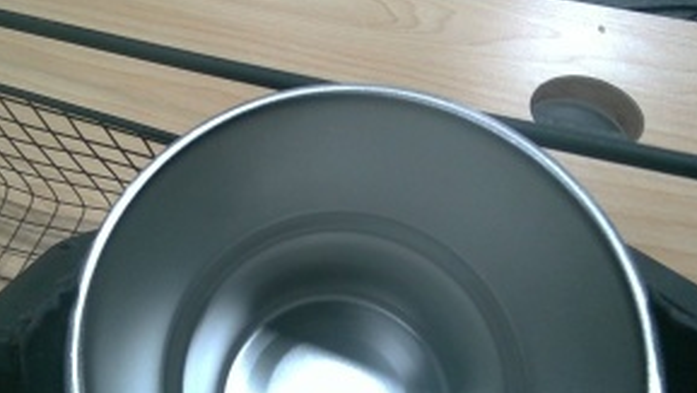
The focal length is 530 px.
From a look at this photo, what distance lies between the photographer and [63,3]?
30.3 cm

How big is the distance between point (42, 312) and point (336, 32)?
25.7 cm

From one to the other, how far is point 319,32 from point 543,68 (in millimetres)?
118

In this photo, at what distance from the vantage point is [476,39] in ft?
0.96

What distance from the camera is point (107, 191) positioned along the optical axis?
0.721 ft

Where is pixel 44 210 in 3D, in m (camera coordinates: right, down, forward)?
(-0.132, 0.006, 0.214)

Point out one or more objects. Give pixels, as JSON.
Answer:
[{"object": "shiny steel cup", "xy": [358, 336]}]

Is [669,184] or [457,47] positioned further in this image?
[457,47]

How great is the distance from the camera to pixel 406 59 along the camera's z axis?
28.3 centimetres

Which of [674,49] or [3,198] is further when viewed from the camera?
[674,49]

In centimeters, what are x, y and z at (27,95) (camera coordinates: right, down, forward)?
(-9.7, -3.1, 15.0)

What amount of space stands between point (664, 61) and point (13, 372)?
0.32 m

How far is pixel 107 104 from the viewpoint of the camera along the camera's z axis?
25.5cm

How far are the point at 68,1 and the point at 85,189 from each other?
0.15 meters

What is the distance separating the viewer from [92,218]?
0.701 feet

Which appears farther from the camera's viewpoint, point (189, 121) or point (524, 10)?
point (524, 10)

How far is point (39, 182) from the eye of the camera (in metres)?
0.22

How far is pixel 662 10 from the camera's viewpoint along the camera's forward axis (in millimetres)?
1480
